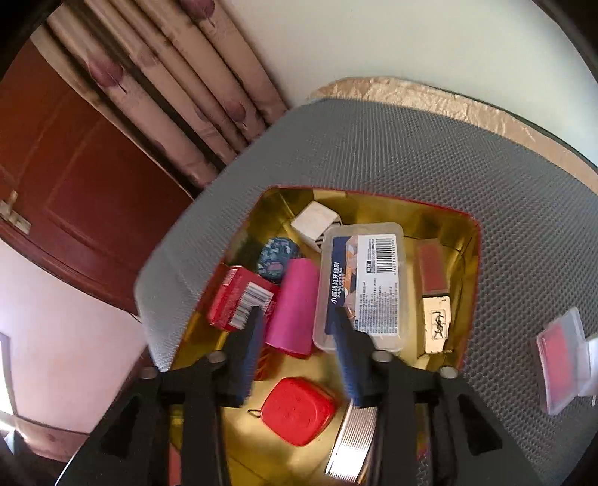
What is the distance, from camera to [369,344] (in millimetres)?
86

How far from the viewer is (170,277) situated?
0.912ft

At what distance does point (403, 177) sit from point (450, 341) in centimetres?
16.9

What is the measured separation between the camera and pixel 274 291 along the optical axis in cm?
15.8

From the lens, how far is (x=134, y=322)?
87.2cm

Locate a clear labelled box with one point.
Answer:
(364, 284)

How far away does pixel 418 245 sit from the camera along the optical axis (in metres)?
0.15

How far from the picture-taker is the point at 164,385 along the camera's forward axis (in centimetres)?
6.1

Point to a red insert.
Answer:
[564, 359]

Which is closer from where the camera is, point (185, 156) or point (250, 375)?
point (250, 375)

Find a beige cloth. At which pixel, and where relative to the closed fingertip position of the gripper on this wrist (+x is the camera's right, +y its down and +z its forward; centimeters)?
(430, 94), offset (21.2, -29.2, 12.7)

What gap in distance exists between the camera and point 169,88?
0.40m

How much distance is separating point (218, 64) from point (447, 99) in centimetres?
55.2

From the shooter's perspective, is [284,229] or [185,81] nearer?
[284,229]

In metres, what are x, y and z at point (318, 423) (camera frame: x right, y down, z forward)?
(0.014, 0.111, 0.119)

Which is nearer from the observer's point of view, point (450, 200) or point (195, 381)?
point (195, 381)

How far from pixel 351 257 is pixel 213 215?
0.723ft

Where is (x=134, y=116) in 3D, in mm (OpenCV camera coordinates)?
(-405, -340, 387)

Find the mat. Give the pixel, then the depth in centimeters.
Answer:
(374, 150), 24.8 centimeters

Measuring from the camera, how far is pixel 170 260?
11.68 inches

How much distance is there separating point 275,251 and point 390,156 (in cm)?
17.1
